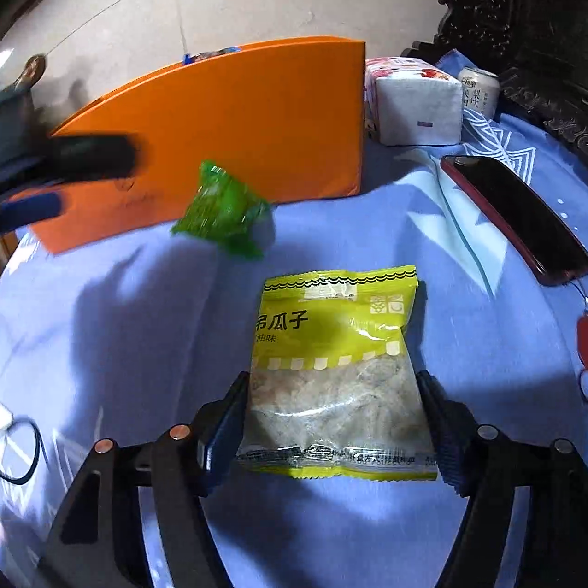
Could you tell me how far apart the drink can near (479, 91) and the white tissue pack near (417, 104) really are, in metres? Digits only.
0.170

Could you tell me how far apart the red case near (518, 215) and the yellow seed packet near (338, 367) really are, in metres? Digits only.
0.192

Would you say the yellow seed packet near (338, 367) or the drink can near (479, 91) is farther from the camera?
drink can

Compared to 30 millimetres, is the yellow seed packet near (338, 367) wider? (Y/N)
Y.

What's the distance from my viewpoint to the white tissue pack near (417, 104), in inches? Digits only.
8.5

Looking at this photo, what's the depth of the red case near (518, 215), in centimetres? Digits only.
18.7

